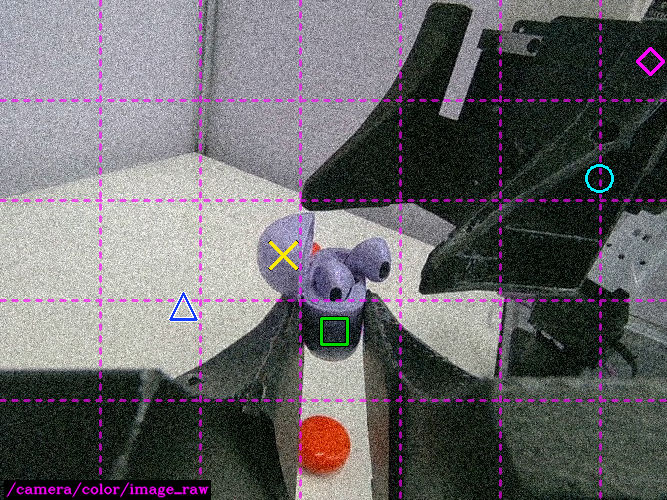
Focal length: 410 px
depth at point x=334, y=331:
13.0 cm
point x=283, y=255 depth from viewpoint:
12.9 cm
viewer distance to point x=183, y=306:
47.0 cm
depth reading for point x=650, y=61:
13.5 cm
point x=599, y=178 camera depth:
15.5 cm
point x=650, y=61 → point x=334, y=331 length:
13.9 cm
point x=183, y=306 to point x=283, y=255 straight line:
38.0 cm
